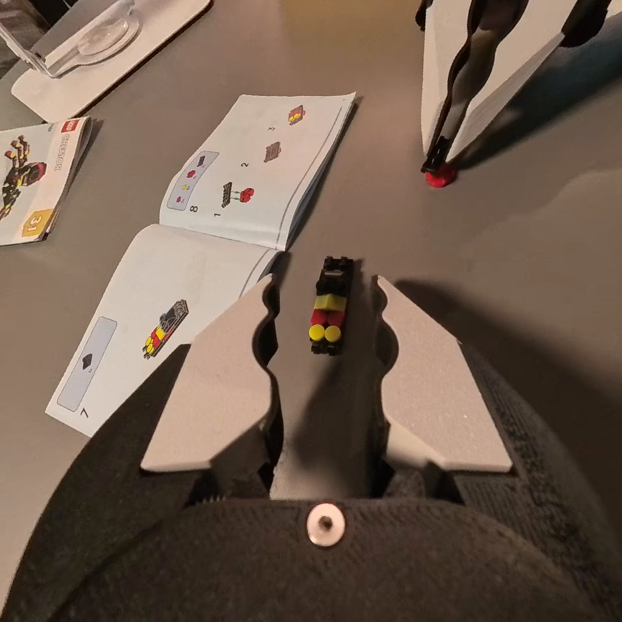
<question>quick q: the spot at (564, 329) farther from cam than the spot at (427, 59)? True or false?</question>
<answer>False</answer>
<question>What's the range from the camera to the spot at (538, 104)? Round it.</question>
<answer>I'd say 7 inches.</answer>
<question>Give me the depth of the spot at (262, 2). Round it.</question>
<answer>Somewhere near 13 inches.</answer>
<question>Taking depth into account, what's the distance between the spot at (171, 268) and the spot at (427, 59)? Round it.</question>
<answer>7 inches</answer>
